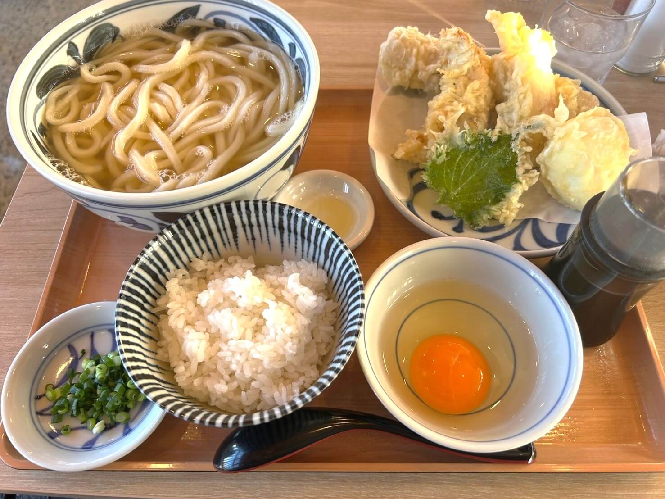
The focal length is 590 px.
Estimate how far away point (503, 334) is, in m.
0.32
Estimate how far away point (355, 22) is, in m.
0.48
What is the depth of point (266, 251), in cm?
33.1
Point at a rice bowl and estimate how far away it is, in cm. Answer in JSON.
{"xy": [295, 305], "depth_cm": 29.5}
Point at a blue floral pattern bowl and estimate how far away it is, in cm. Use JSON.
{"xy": [493, 232], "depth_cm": 35.4}
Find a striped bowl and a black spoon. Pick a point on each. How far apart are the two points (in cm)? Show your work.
Striped bowl: at (228, 241), depth ≈ 32.0 cm
Black spoon: at (324, 427), depth ≈ 28.6 cm
Difference across the image ≈ 10.4 cm
Depth difference = 32.0 − 28.6 = 3.4 cm
Total distance = √(difference across the image² + depth difference²) = √(10.4² + 3.4²) = 10.9 cm
